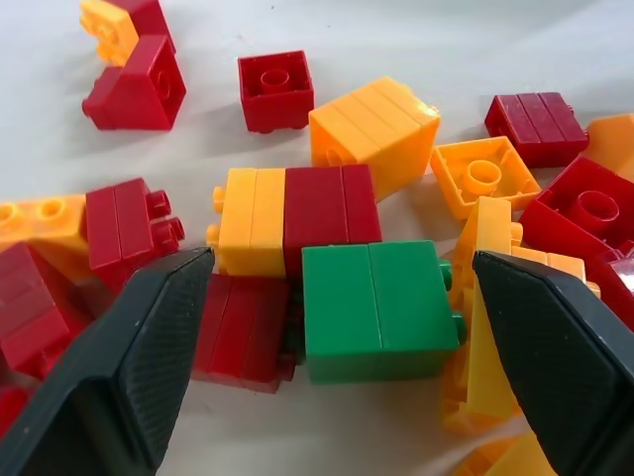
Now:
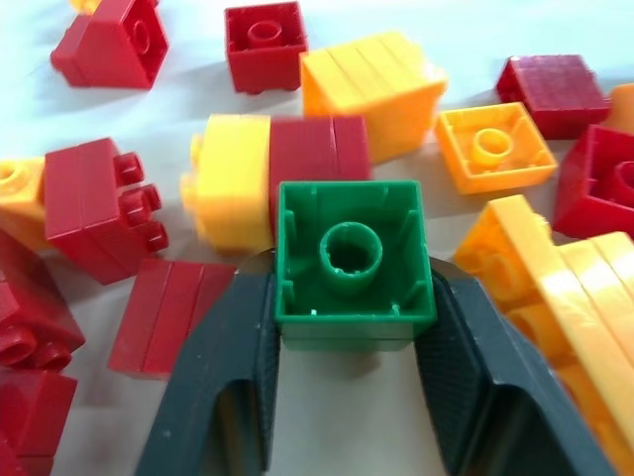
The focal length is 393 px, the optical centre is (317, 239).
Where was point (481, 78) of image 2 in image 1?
[471, 113]
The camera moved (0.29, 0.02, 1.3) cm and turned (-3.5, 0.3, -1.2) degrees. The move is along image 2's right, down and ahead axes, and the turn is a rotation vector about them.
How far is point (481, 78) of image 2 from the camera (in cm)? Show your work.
Match in image 1: (471, 113)
Lens distortion: small
Without the rotation = (471, 113) rotated by (3.5, -0.3, 1.2) degrees = (475, 90)
Parallax in y = 90 - 78 = 12 px
Pixels from centre = 90 - 239 = -149 px
Depth = (focal length · move down - pixels from centre · move ahead) / parallax = (393 · 0.02 - (-149) · 1.3) / 12 = (7.86 - (-193.7)) / 12 = 201.56 / 12 = 16.8 cm
